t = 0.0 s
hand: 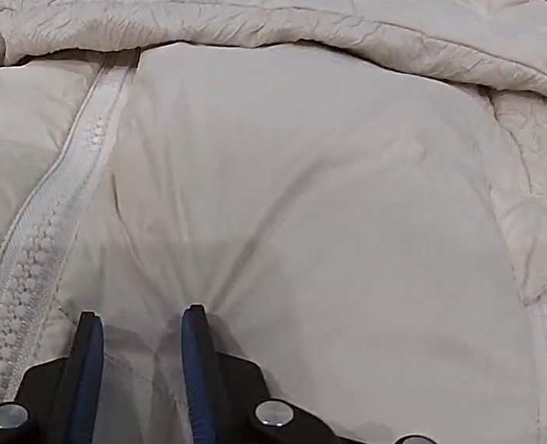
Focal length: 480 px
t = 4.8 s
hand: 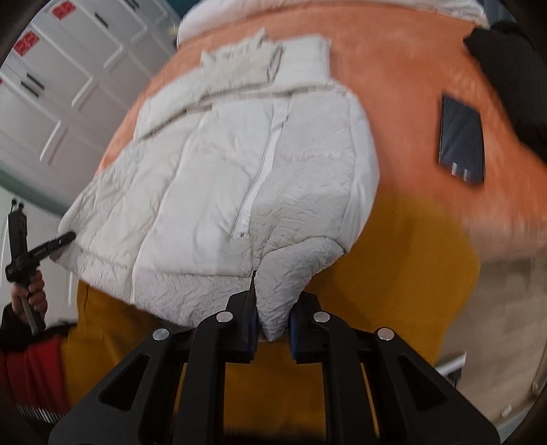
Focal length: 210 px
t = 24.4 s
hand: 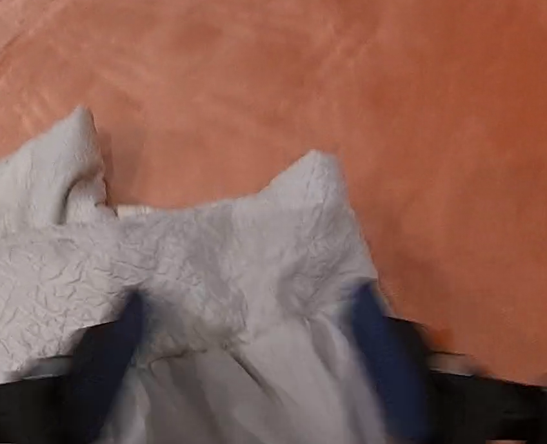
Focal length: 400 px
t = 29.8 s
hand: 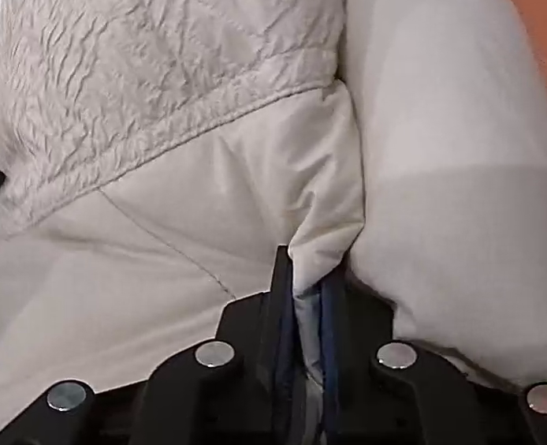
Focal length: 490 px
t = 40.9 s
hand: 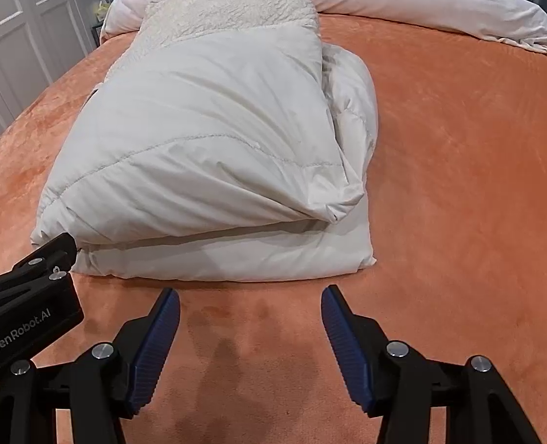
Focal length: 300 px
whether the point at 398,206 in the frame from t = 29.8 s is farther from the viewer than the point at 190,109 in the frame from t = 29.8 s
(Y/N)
N.
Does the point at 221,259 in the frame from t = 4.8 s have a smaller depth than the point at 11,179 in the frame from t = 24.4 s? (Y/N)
Y.
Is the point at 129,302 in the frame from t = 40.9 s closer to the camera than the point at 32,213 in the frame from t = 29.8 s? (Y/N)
N.
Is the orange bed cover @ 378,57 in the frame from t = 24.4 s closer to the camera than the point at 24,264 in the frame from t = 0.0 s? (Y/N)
N.
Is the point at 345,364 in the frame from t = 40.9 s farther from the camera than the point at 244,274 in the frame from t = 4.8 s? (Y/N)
N.
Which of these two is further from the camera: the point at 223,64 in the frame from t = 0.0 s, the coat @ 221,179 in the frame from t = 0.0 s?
The point at 223,64 in the frame from t = 0.0 s.
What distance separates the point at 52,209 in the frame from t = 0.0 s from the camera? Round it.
Approx. 12 centimeters.
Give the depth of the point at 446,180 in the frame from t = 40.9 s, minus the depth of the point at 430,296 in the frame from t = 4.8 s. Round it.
13 centimeters.
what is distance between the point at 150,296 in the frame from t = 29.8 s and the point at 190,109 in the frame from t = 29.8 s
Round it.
Approx. 5 centimeters.
